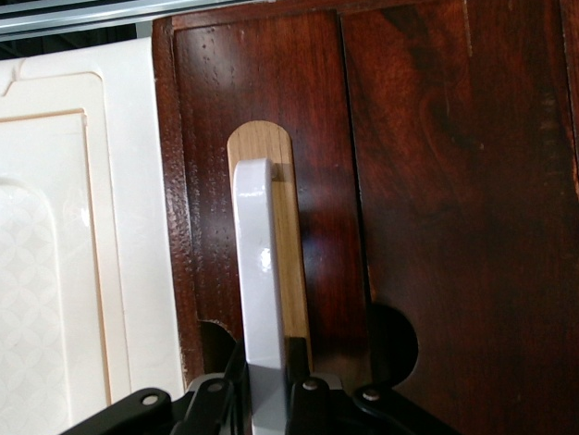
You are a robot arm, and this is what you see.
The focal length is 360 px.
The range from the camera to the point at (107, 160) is 187 mm.
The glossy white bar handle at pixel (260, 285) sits 133 mm from the camera.
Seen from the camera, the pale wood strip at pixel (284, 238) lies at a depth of 160 mm.
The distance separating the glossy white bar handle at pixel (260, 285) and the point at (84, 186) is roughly 119 mm.
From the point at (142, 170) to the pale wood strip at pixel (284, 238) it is 84 mm.
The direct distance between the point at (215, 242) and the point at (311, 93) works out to 84 mm.
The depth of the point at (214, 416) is 93 mm.
